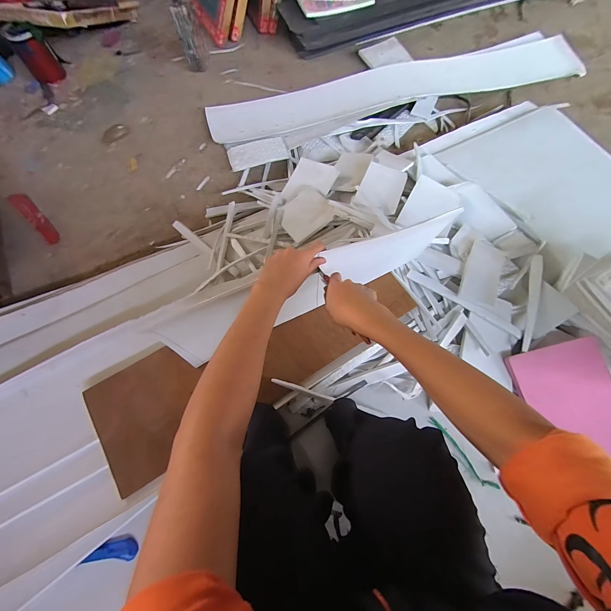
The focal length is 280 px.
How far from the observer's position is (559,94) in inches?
41.60

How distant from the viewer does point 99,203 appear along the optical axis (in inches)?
34.63

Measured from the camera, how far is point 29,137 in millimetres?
977

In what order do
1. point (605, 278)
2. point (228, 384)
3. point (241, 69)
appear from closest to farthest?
point (228, 384)
point (605, 278)
point (241, 69)

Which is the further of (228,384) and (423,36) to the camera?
(423,36)

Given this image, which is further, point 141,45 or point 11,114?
point 141,45

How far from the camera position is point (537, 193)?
853 millimetres

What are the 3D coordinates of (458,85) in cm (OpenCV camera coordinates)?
(56.5, -81.3, 103.5)

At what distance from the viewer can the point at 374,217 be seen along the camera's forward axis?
676 mm

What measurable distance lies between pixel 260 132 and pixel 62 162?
0.677m

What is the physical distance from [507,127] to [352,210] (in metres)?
0.636

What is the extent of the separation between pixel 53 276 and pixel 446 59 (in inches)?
59.33

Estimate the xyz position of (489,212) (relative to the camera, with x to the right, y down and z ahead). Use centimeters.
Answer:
(47.1, -23.8, 71.7)

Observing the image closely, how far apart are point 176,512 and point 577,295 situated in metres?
0.862

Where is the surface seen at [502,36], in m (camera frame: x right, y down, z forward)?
(0.816, -1.116, 1.163)

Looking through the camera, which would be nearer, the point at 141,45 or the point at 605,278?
the point at 605,278

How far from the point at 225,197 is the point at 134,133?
46.3cm

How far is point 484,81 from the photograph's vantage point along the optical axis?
102.5 centimetres

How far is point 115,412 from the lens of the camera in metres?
0.552

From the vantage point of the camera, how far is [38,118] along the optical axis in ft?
3.323

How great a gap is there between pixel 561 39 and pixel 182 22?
1.382 m

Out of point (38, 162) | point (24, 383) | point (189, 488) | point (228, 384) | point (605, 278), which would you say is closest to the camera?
point (189, 488)

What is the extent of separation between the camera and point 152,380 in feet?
1.952
